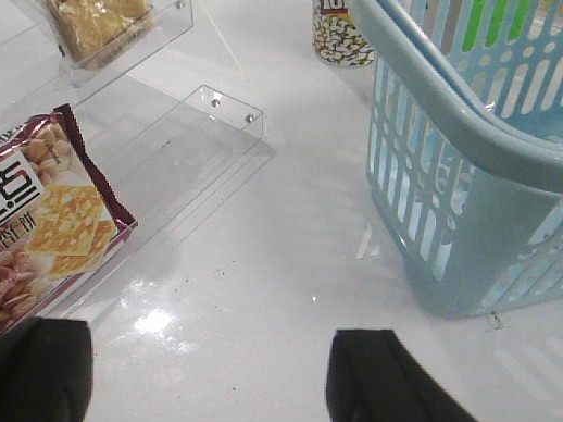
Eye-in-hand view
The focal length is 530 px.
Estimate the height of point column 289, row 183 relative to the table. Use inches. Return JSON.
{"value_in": 0.0}

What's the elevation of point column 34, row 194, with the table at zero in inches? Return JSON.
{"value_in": 3.7}

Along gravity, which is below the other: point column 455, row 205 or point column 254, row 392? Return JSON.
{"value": "point column 254, row 392"}

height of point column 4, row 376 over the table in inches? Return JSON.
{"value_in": 10.8}

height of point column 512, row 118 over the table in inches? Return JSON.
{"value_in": 0.9}

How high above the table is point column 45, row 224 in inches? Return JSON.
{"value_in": 2.9}

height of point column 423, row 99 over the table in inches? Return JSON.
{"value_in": 6.8}

